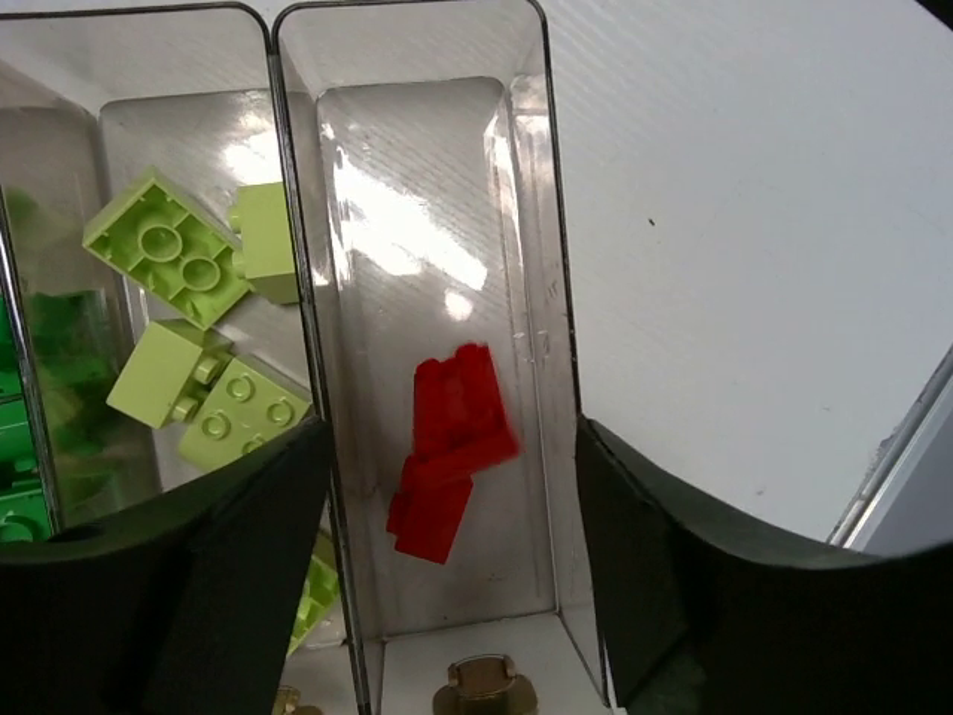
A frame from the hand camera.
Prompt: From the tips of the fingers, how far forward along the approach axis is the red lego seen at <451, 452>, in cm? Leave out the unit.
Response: 2.7

